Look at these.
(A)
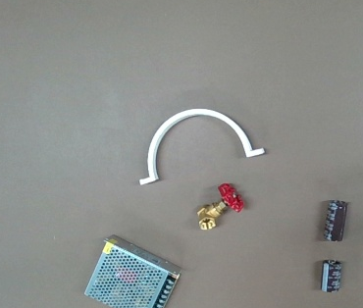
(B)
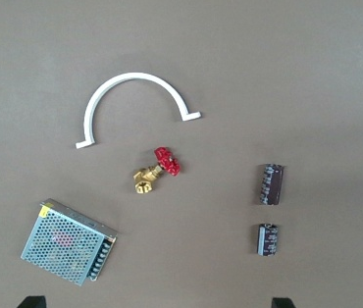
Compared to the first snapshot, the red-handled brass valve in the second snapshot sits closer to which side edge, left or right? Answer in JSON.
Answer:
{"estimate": "left"}
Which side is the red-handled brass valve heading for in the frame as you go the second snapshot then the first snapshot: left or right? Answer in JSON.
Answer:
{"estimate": "right"}
